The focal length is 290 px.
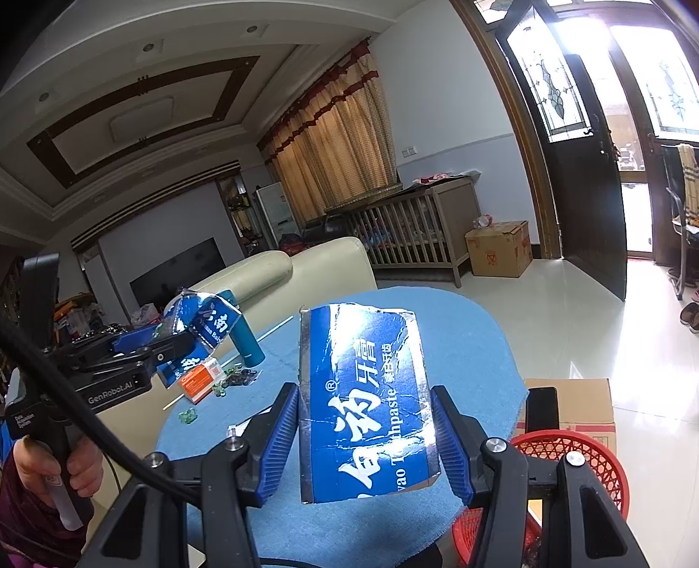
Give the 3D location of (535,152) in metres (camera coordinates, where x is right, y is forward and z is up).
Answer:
(1.436, 1.719, 1.091)

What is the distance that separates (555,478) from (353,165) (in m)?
3.56

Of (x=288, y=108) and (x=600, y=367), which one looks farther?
(x=288, y=108)

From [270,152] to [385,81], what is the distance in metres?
2.69

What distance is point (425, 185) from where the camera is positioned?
1.96 meters

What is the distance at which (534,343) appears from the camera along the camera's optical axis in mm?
1200

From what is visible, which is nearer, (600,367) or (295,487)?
(295,487)

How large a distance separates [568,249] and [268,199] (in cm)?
427.4

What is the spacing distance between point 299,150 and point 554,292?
12.244 feet

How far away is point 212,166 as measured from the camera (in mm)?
4159

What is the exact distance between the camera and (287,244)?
167.56 inches

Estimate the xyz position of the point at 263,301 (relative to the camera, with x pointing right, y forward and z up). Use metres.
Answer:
(-0.314, 1.006, -0.059)

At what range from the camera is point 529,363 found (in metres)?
1.09

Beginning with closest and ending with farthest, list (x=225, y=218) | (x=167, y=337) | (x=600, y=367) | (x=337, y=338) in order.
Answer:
(x=337, y=338) → (x=167, y=337) → (x=600, y=367) → (x=225, y=218)

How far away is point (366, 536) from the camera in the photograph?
0.688 feet

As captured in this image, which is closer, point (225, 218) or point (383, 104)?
point (383, 104)

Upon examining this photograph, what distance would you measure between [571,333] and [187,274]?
465.5 cm

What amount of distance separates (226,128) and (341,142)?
7.061ft

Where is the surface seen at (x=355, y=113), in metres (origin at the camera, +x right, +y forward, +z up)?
(0.044, 2.843, 1.961)

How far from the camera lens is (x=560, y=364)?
98.4 cm

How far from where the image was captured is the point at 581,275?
1.57 m

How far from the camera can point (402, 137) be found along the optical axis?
2.64 metres

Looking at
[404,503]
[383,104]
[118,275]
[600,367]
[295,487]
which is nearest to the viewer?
[404,503]
